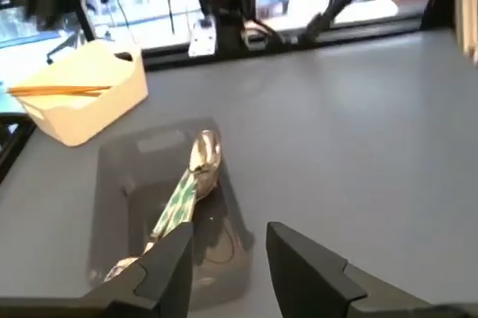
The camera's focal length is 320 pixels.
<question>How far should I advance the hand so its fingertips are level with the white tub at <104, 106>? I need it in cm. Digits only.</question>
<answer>41.7</answer>
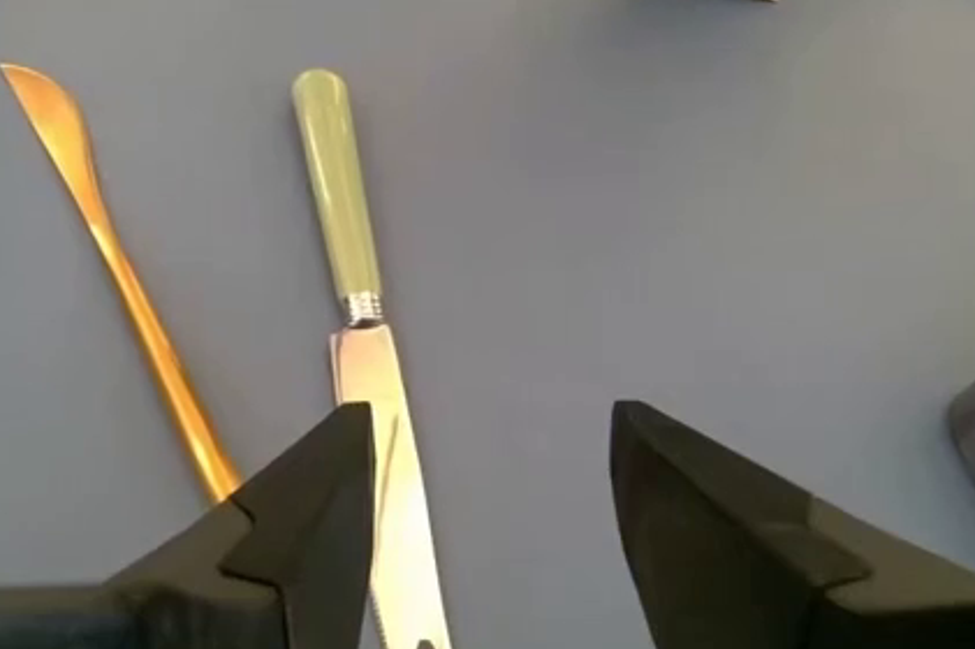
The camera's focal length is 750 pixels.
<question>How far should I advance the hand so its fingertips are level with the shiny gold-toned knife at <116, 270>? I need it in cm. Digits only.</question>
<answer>11.2</answer>
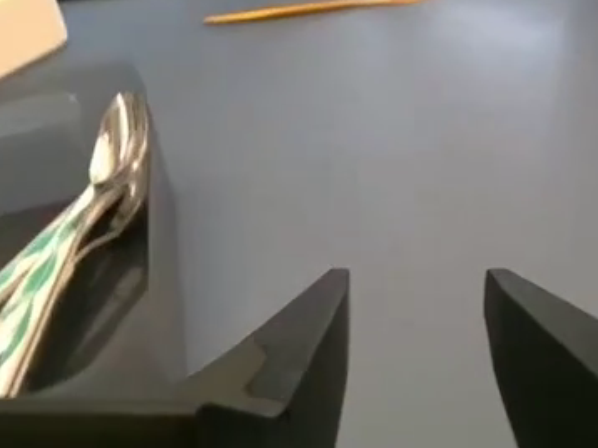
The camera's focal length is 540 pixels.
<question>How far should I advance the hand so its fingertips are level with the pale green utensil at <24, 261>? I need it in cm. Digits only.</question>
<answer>12.8</answer>
